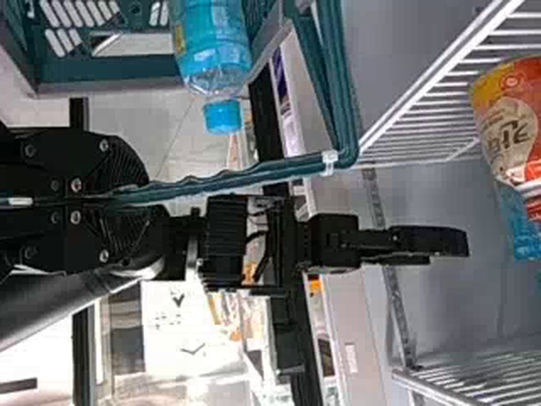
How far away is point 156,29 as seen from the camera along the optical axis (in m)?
0.359

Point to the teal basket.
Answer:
(261, 175)

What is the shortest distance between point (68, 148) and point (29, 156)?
0.014 metres

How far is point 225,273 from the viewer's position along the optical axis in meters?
0.351

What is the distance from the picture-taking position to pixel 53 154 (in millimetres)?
138

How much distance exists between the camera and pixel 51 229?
132 mm

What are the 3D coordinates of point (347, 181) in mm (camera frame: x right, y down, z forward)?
(132, -37, 636)

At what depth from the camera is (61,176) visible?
139 millimetres

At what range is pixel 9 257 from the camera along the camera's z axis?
0.414 ft

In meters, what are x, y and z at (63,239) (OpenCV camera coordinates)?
(-0.077, 0.014, 0.134)

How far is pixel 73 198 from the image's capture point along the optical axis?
0.461 feet

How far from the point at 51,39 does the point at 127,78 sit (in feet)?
0.237

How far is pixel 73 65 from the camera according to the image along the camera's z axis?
347mm
